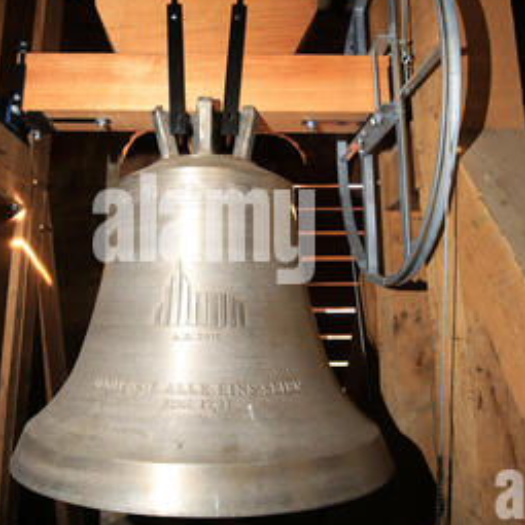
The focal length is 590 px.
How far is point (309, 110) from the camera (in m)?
1.728
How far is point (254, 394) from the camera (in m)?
1.291
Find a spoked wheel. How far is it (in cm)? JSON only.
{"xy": [402, 110], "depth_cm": 164.0}
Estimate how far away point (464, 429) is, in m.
1.457
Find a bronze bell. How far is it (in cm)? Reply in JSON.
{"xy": [200, 379], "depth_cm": 130.9}
